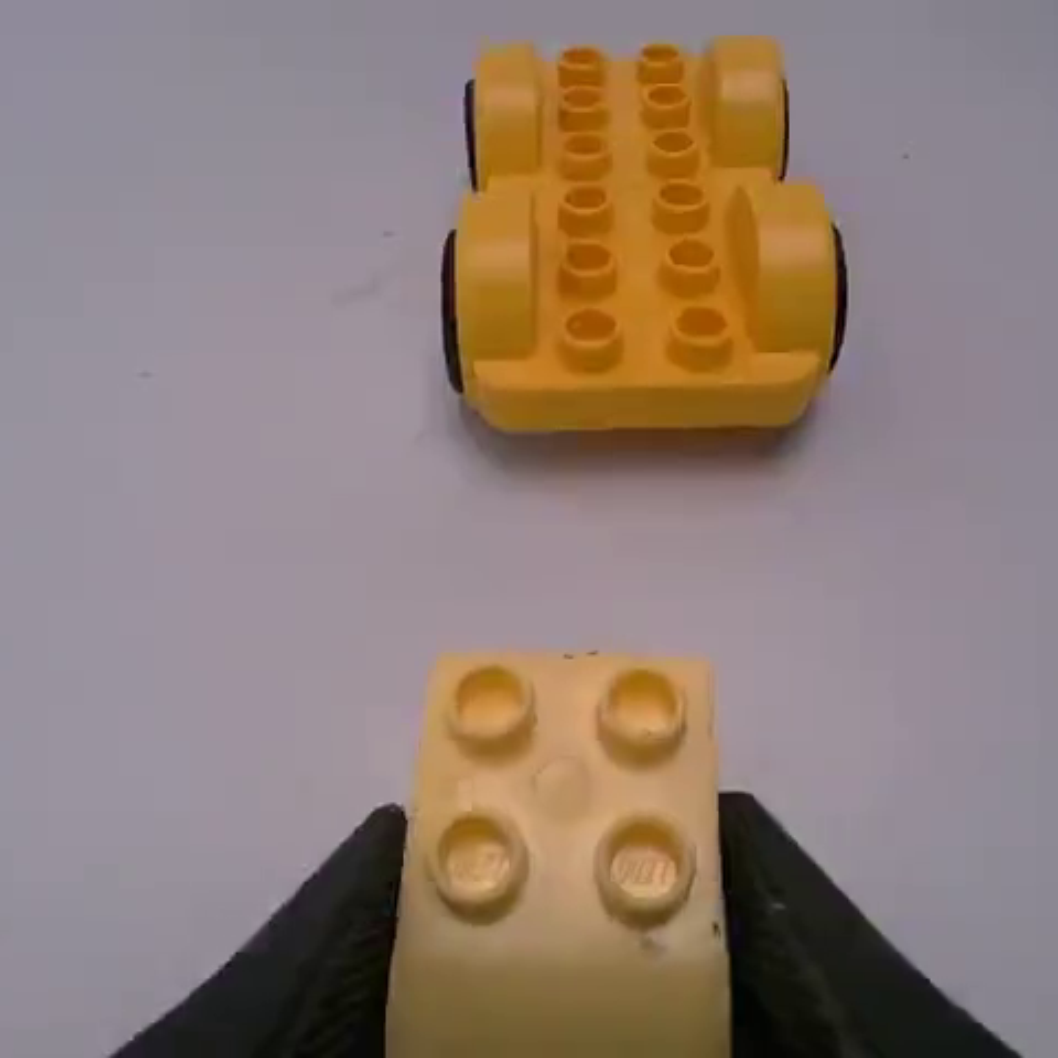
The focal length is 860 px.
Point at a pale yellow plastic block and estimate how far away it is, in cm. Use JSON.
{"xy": [558, 931], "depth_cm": 8.1}
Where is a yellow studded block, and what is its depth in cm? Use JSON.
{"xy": [642, 281], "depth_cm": 13.4}
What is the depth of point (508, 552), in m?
0.132
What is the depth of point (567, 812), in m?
0.087
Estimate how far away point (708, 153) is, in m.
0.151
